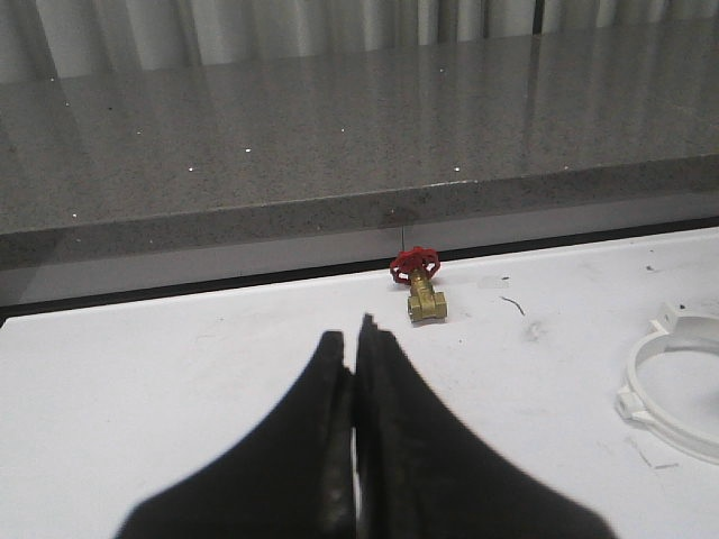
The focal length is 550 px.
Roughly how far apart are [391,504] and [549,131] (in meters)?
0.657

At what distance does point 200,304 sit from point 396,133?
0.318 metres

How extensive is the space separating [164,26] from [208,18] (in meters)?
0.089

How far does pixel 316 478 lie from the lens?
6.7 centimetres

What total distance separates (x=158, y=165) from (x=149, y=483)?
378 mm

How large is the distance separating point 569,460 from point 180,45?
985 millimetres

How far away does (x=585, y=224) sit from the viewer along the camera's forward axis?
2.026 feet

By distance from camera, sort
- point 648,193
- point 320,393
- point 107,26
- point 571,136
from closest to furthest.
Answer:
point 320,393
point 648,193
point 571,136
point 107,26

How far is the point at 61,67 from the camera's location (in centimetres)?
102.5

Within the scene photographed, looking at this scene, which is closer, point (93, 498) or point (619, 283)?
point (93, 498)

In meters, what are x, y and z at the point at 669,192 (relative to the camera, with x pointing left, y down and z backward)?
(-0.332, -0.056, -0.597)

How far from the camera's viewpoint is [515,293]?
0.553m

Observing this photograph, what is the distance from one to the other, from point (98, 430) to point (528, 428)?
33.3cm

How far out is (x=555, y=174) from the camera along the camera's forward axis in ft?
1.867

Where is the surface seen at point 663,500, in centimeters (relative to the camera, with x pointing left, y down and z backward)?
(-19.5, 16.5, -35.7)

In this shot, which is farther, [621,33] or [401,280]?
[621,33]

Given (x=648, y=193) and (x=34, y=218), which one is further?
(x=648, y=193)

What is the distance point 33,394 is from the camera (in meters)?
0.476

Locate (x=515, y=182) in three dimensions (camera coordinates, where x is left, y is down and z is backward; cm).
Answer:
(-15.9, -6.4, -56.9)

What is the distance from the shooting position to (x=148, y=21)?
39.83 inches

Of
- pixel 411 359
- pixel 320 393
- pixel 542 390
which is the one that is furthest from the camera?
pixel 411 359

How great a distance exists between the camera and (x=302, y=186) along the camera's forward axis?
22.81 inches

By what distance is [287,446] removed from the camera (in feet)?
0.248
